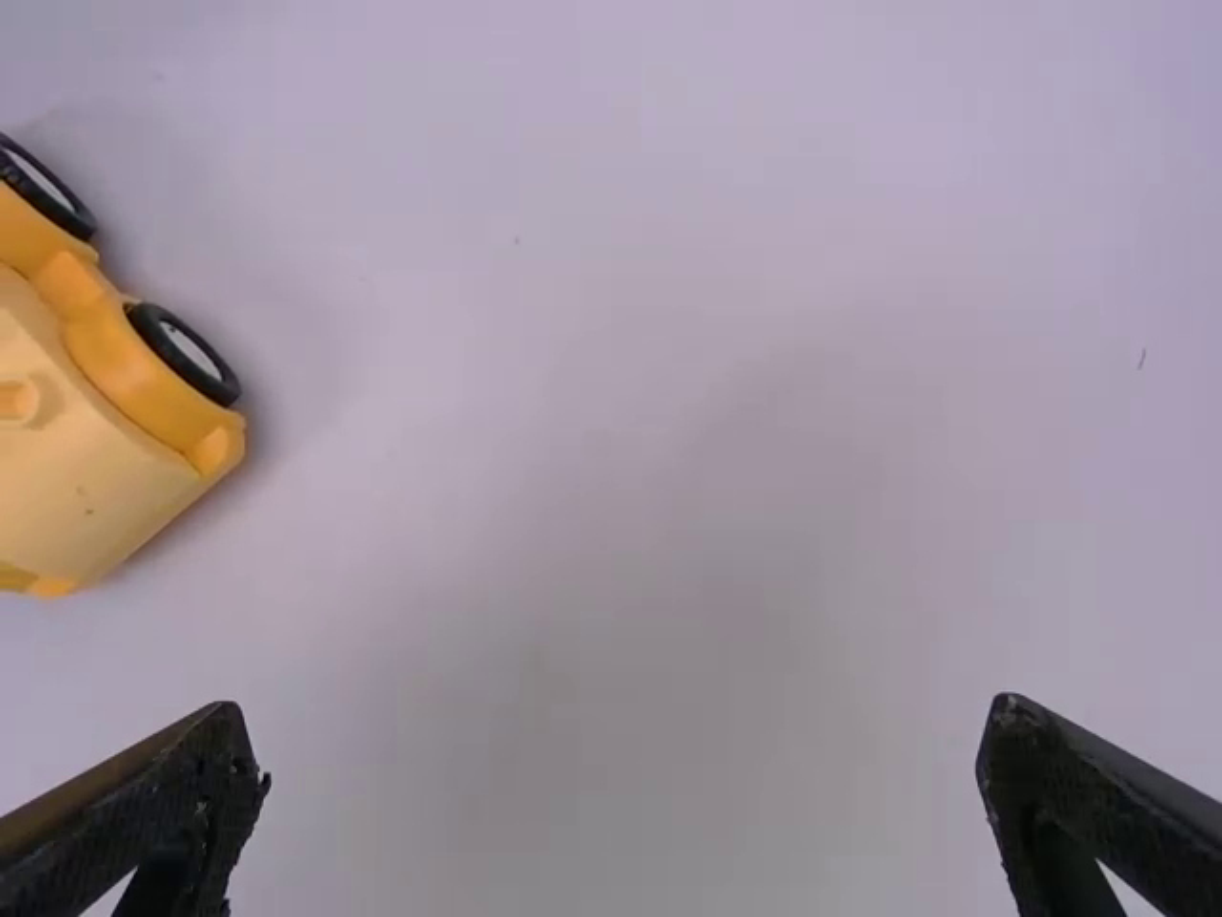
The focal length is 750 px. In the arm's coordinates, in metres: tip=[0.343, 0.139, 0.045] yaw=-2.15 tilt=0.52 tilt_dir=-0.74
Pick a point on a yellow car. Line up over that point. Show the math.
Yellow car: at (121, 425)
Where the gripper would land: (589, 637)
Error right in the image ≈ -0.086 m
Error up in the image ≈ 0.046 m
Image right, in the arm's axes = (cos(yaw), sin(yaw)) = (cos(-2.15), sin(-2.15)) = (-0.547, -0.837)
Image up, in the arm's axes = (-sin(yaw), cos(yaw)) = (0.837, -0.547)
Move = error right × image right + error up × image up = -0.086 × (-0.547, -0.837) + 0.046 × (0.837, -0.547) = (0.086, 0.047) m
Goal = tip + move = (0.343, 0.139) + (0.086, 0.047) = (0.429, 0.186) m
Length of the move = √(0.086² + 0.047²) = 0.098 m
Lined up already (within 0.02 m)? 0.098 ≥ 0.02, so no
